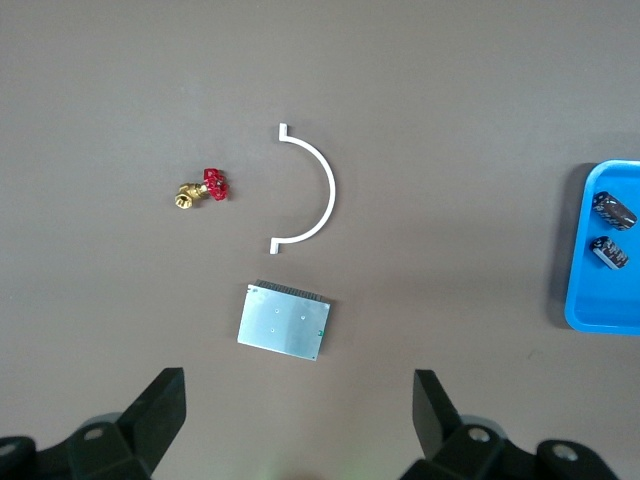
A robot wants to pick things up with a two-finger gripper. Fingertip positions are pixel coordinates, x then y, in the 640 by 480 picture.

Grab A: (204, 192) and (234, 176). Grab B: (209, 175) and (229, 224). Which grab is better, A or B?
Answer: A

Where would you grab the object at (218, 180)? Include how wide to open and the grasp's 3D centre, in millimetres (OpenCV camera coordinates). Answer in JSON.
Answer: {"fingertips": [[209, 158], [226, 209]], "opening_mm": 81, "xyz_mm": [-162, -93, 599]}

